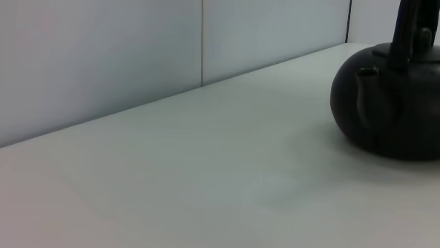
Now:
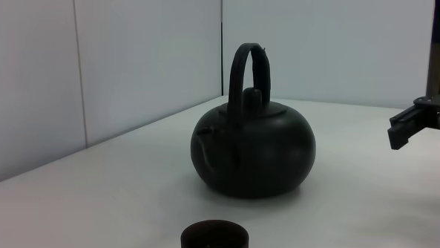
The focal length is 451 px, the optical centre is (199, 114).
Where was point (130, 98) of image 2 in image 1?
[250, 37]
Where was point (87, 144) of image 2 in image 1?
[203, 82]
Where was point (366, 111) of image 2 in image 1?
out of view
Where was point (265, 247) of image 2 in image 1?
[433, 219]
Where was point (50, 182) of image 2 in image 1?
[170, 117]
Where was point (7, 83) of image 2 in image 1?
[132, 9]
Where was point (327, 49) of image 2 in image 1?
out of view
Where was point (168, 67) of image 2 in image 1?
[293, 6]
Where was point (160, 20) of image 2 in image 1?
out of view
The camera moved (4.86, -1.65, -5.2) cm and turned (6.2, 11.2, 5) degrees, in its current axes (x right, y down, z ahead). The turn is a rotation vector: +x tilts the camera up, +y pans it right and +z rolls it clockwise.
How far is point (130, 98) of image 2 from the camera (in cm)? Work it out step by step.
Same point in image 1: (250, 37)
Lens distortion: small
Without the rotation = (250, 37) rotated by (-6.2, -11.2, -5) degrees = (157, 86)
Disparity in x = 157 − 130 = 27 px
Pixels from centre = 157 − 199 = -42 px
Depth = (focal length × move right − pixels from centre × move ahead) / disparity = (451 × 4.86 − (-42) × (-5.2)) / 27 = (2191.86 − 218.4) / 27 = 1973.46 / 27 = 73.1 cm
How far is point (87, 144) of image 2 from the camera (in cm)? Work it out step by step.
Same point in image 1: (203, 82)
Lens distortion: small
Without the rotation = (203, 82) rotated by (-6.2, -11.2, -5) degrees = (113, 134)
Disparity in x = 113 − 87 = 26 px
Pixels from centre = 113 − 199 = -86 px
Depth = (focal length × move right − pixels from centre × move ahead) / disparity = (451 × 4.86 − (-86) × (-5.2)) / 26 = (2191.86 − 447.2) / 26 = 1744.66 / 26 = 67.1 cm
